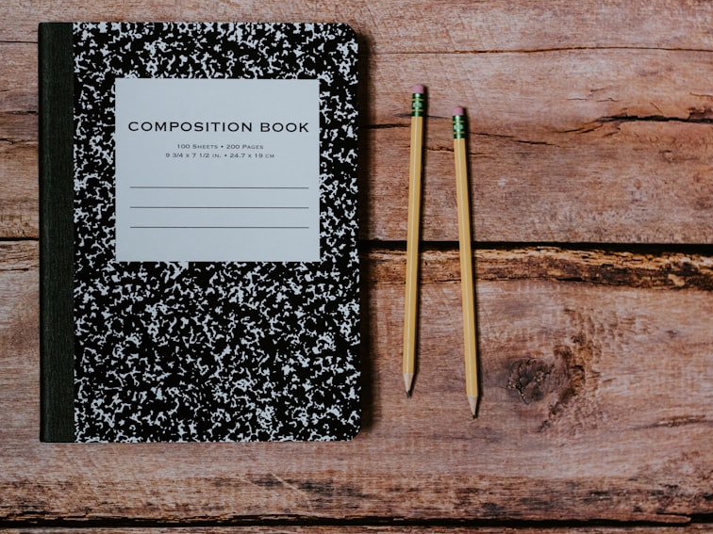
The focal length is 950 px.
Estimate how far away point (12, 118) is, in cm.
56.5
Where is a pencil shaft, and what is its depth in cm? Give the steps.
Position in the image: (413, 250)
Edges: (407, 392), (417, 117)
Size in pixels = sqrt((417 - 407)^2 + (392 - 117)^2) = 275 px
Actual size ≈ 16.4 cm
Distance = focal length * actual size / size in pixels = 950 * 16.4 / 275 = 56.7 cm
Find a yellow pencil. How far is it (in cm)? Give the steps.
Position in the image: (466, 253)
Edges: (457, 109), (474, 414)
Size in pixels = sqrt((474 - 457)^2 + (414 - 109)^2) = 305 px
Actual size ≈ 18.2 cm
Distance = focal length * actual size / size in pixels = 950 * 18.2 / 305 = 56.7 cm
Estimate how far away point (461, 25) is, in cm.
57.8
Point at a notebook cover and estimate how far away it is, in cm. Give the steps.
Position in the image: (197, 232)
Edges: (194, 25), (200, 438)
Size in pixels = sqrt((200 - 194)^2 + (438 - 25)^2) = 413 px
Actual size ≈ 24.3 cm
Distance = focal length * actual size / size in pixels = 950 * 24.3 / 413 = 55.9 cm
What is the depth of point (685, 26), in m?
0.585
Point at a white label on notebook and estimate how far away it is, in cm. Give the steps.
Position in the image: (216, 170)
Edges: (114, 163), (318, 176)
Size in pixels = sqrt((318 - 114)^2 + (176 - 163)^2) = 204 px
Actual size ≈ 12.0 cm
Distance = focal length * actual size / size in pixels = 950 * 12.0 / 204 = 55.9 cm
